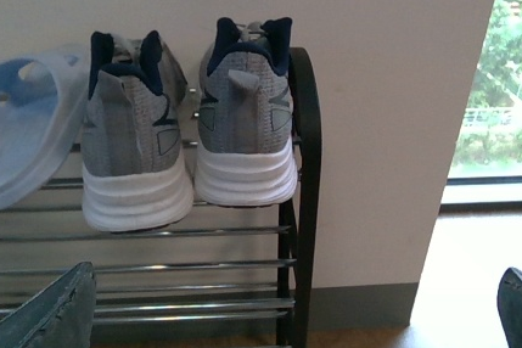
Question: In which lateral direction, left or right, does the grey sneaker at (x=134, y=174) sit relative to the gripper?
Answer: left

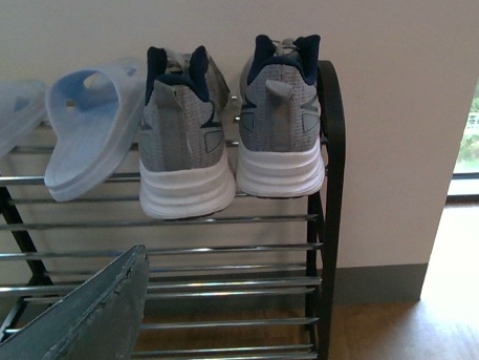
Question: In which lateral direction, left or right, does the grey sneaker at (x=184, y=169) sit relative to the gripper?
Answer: left

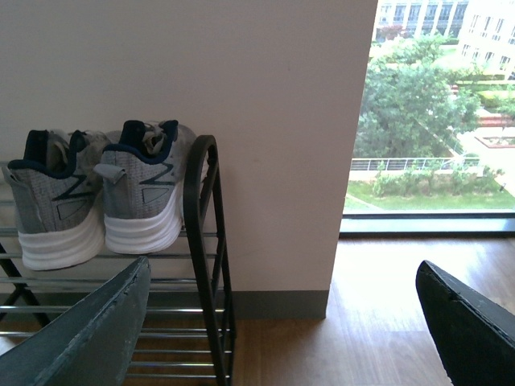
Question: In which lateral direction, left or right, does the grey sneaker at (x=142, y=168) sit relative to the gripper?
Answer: left

